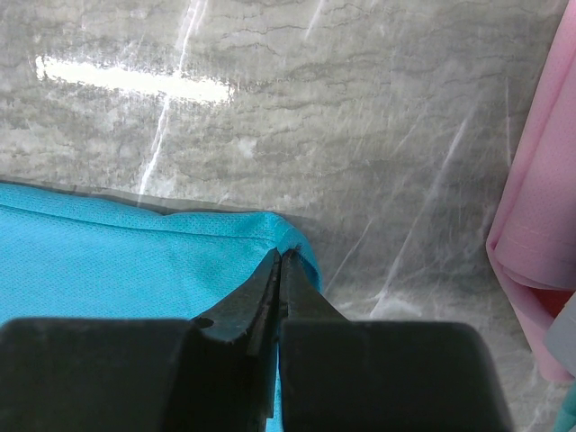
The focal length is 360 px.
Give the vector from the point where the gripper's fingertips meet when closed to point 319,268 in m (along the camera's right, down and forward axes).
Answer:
(0.016, 0.006, 0.012)

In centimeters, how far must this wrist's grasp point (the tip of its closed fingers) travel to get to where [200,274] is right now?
4.0

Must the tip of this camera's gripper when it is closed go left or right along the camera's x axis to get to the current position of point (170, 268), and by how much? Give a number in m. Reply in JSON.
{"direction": "left", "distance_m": 0.051}

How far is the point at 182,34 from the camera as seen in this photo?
0.434 ft

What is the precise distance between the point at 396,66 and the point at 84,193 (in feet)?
0.465

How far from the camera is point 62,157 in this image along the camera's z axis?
15.1cm

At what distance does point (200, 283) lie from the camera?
0.532 ft

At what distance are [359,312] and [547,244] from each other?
0.268 feet

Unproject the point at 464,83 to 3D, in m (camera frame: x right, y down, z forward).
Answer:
(0.064, -0.049, 0.132)

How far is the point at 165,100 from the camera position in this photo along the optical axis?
141 millimetres

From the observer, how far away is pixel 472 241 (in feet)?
0.499

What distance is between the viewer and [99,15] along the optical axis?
0.132 m

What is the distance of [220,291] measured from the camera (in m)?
0.163

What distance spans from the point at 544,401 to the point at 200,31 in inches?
9.30

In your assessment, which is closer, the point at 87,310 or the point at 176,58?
the point at 176,58

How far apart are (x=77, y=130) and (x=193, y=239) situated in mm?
66

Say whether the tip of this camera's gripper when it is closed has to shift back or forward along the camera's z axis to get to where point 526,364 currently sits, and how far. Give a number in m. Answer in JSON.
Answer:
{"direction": "forward", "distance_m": 0.022}

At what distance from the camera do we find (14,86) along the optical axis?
14.2 cm

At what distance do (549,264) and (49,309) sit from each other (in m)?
0.214

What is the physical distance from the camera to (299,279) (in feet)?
0.354

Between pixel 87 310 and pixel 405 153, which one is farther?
pixel 87 310

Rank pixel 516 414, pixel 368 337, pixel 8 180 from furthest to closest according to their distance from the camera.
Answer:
pixel 516 414
pixel 8 180
pixel 368 337

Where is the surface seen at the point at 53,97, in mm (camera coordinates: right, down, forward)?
(-99, -48, 143)

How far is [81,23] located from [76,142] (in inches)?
1.82

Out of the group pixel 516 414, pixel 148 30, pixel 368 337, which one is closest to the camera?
pixel 368 337

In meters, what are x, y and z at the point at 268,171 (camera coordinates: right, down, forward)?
(-0.011, -0.018, 0.148)

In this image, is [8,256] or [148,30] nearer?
[148,30]
